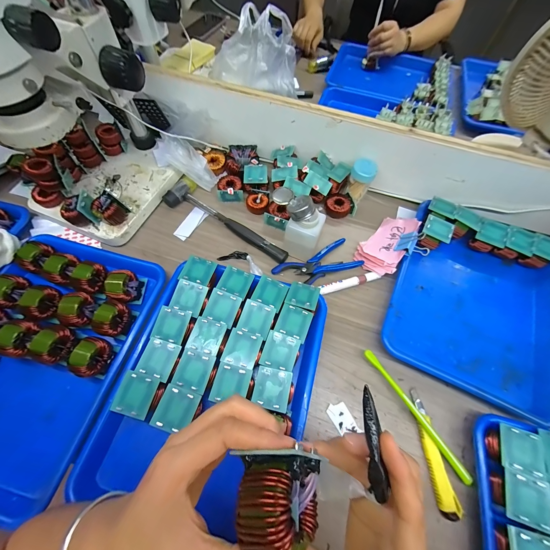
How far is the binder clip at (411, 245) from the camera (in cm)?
42.9
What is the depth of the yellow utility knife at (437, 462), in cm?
32.3
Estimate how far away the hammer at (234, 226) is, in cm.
47.1
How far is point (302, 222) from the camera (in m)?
0.379
